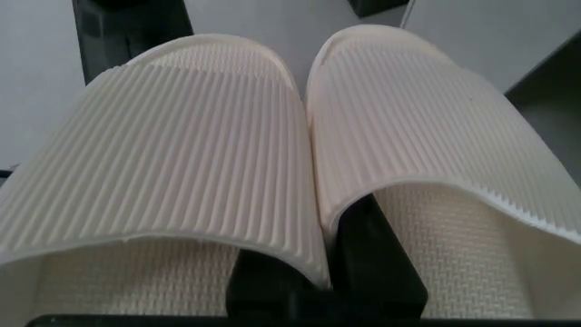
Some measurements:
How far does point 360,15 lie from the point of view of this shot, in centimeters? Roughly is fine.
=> Approx. 86 cm
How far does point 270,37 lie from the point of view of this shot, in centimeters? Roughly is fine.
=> Approx. 83 cm
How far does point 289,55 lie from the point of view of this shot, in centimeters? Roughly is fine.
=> Approx. 81 cm
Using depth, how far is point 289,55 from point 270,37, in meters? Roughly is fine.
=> Approx. 0.08 m
